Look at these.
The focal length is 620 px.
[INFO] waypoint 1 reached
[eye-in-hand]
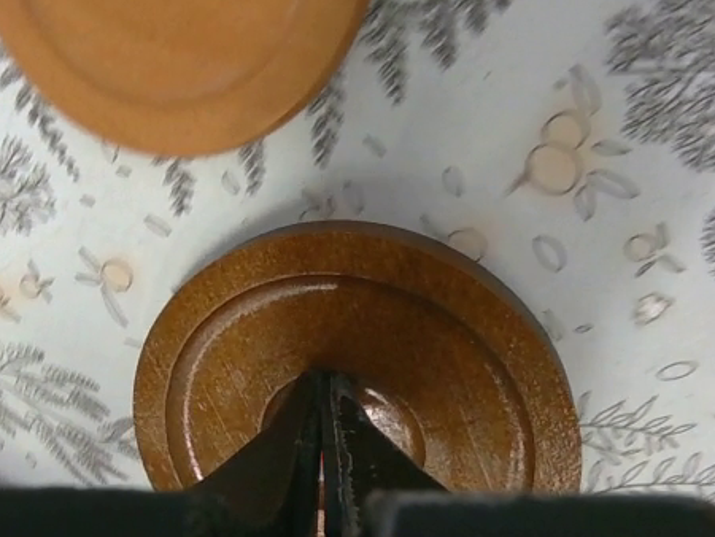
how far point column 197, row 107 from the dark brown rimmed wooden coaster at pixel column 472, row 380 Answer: Approximately 0.084 m.
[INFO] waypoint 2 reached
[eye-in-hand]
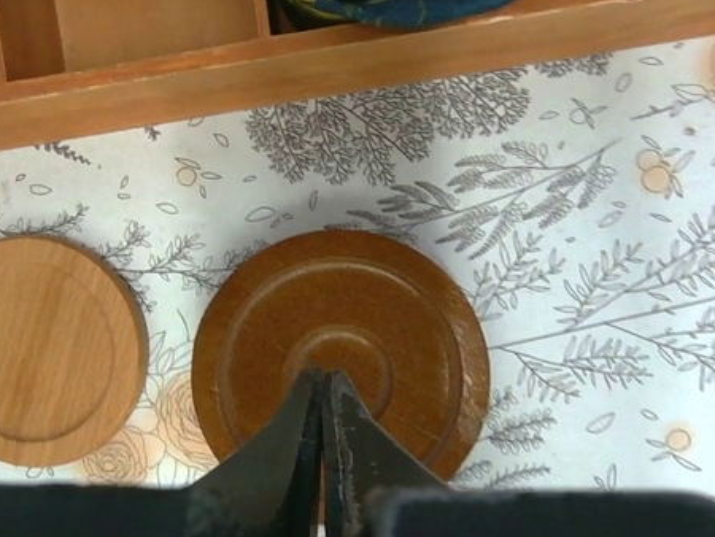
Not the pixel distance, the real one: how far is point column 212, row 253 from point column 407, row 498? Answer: Approximately 0.212 m.
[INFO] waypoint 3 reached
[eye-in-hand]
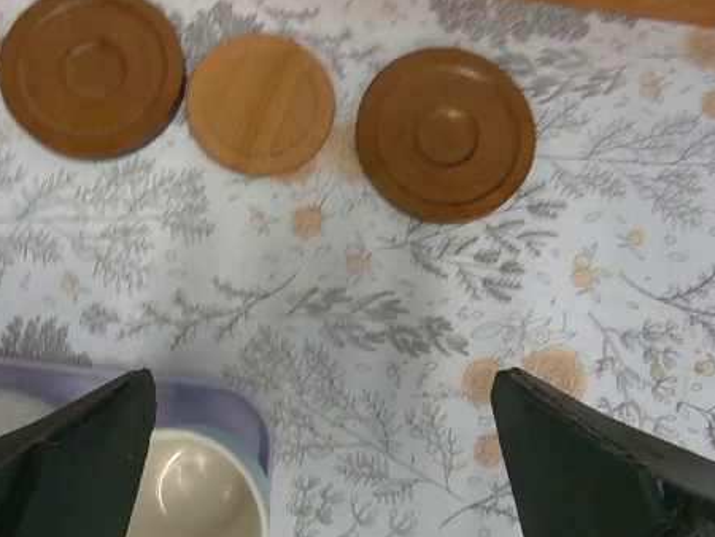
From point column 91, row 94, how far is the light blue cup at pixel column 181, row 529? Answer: Approximately 0.259 m.
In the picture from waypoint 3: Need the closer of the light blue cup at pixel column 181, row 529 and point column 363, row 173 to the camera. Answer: The light blue cup at pixel column 181, row 529.
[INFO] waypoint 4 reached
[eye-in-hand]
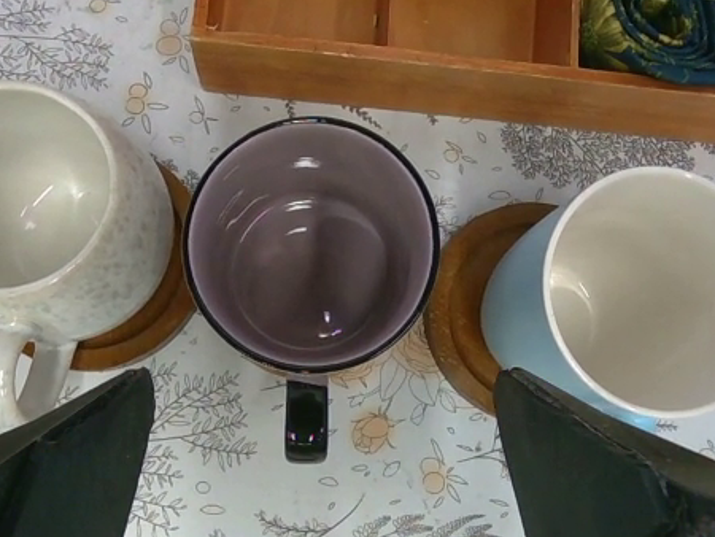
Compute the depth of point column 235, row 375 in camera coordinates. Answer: Approximately 0.294 m.
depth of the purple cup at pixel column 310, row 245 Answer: Approximately 0.297 m.
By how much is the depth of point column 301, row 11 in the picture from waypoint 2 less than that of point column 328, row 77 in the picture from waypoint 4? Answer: 0.105 m.
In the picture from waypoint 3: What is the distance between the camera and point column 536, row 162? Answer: Approximately 0.396 m.
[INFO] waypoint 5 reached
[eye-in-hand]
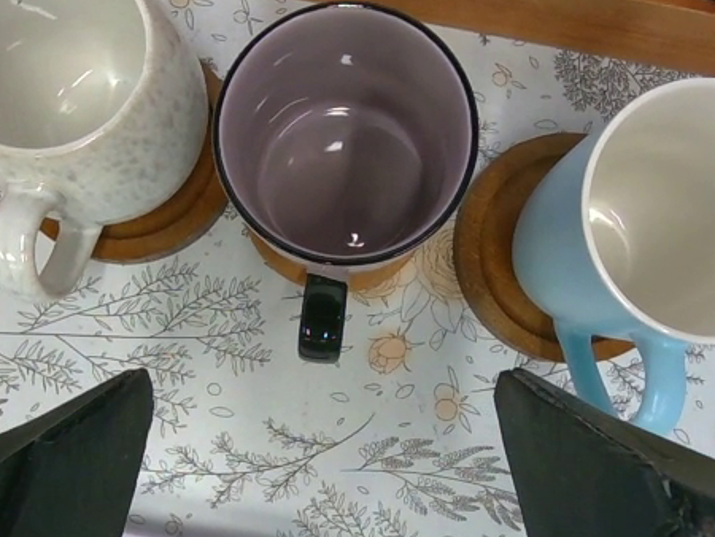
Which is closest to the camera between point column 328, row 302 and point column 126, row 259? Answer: Point column 328, row 302.
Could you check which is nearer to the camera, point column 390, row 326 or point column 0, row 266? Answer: Point column 0, row 266.
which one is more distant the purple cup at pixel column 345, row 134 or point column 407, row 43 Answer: The purple cup at pixel column 345, row 134.
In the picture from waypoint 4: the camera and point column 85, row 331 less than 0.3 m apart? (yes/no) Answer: Yes.
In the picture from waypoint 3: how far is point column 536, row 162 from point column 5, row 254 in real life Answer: Approximately 0.325 m.
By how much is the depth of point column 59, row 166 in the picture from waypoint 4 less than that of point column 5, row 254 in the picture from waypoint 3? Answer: 0.089 m.
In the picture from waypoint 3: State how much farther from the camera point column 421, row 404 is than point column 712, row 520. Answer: Approximately 0.297 m.
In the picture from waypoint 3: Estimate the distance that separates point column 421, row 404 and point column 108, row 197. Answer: Approximately 0.222 m.
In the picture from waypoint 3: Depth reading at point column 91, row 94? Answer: Approximately 0.369 m.
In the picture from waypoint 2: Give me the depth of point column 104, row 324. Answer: Approximately 0.230 m.
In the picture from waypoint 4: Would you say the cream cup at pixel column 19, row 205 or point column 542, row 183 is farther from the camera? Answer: Point column 542, row 183.
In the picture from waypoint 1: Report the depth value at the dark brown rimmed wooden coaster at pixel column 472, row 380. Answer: Approximately 0.137 m.
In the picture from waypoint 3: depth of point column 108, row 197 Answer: Approximately 0.367 m.
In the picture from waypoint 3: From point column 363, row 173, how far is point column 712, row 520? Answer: Approximately 0.331 m.
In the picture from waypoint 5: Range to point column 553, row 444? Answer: Approximately 0.114 m.
